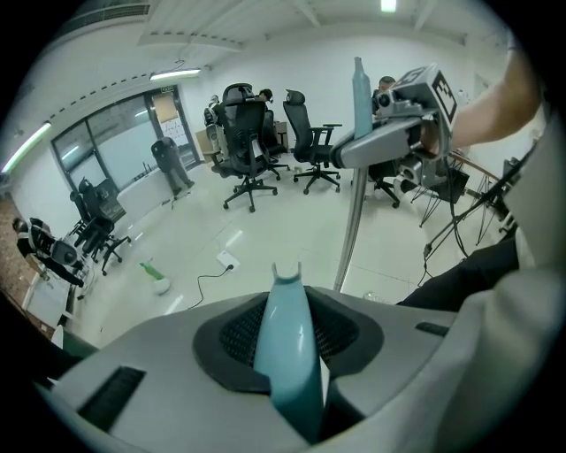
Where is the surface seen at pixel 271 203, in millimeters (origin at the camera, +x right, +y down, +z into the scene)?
(-169, -225, 1469)

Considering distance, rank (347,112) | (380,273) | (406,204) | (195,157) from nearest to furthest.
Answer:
(380,273) < (406,204) < (347,112) < (195,157)

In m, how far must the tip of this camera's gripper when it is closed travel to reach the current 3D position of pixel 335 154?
0.136

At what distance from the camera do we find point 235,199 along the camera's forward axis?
1.630 metres

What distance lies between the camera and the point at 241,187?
4.970 ft

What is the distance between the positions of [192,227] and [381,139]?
1668mm

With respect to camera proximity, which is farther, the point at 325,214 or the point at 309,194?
the point at 309,194

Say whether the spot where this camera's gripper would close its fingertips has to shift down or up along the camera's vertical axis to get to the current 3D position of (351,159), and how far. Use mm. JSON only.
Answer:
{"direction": "up", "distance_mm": 118}

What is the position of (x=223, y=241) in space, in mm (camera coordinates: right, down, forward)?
(-558, 159, 1114)

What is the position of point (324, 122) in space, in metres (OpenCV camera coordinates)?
(0.749, -2.017, 2.222)

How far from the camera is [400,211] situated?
1165 mm

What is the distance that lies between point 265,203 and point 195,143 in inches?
144.64

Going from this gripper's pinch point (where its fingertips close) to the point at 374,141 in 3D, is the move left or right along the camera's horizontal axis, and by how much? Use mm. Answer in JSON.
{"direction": "right", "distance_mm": 76}

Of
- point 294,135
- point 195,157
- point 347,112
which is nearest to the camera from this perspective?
point 347,112

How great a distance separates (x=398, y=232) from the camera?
0.978 metres

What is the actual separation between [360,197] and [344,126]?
2864 millimetres

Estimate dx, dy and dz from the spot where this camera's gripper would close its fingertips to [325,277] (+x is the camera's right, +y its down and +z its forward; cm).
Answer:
(24.0, 28.9, 69.5)

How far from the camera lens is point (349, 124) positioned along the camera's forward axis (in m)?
2.035

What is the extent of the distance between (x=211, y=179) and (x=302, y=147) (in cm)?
191.2

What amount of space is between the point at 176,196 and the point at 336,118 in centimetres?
334.4

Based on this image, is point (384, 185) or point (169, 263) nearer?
point (169, 263)

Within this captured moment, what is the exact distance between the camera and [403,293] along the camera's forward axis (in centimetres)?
63.0

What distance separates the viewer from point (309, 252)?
956 mm

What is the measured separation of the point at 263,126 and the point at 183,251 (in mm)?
1435

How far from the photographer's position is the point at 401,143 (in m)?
0.093

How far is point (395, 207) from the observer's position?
3.912 ft
